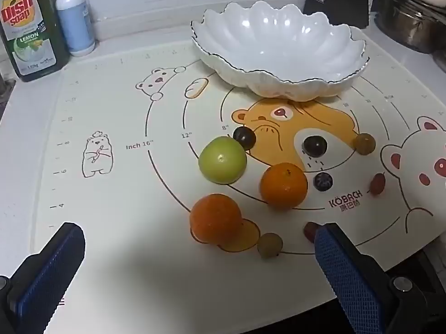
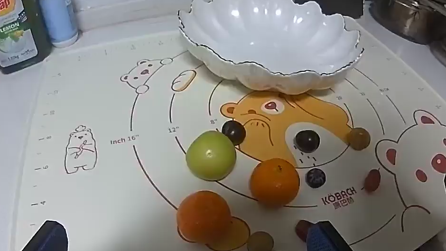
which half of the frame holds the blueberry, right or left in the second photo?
right

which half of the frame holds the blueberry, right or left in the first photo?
right

